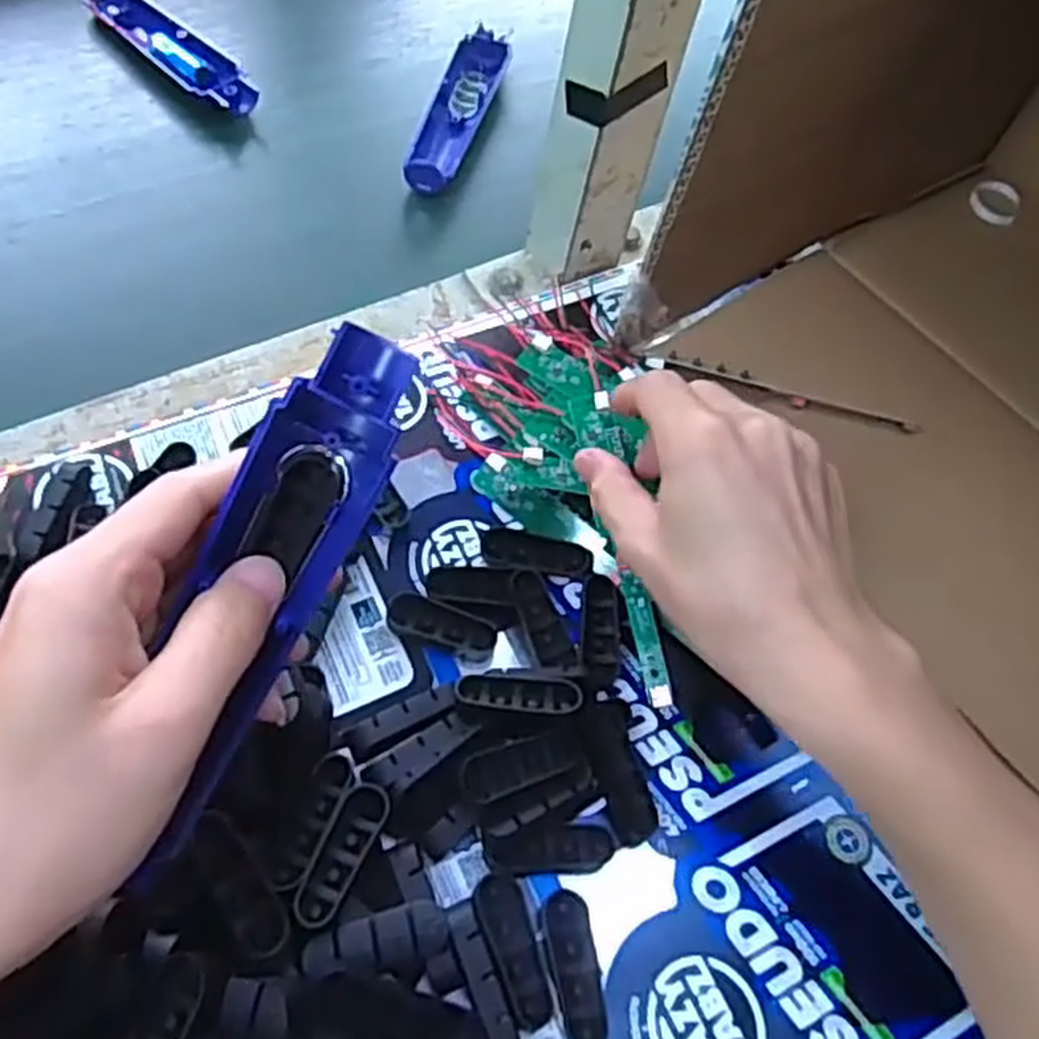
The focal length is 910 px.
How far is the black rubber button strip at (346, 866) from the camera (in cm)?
32.0
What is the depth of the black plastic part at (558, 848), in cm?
33.8
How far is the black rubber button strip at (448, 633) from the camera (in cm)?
38.8
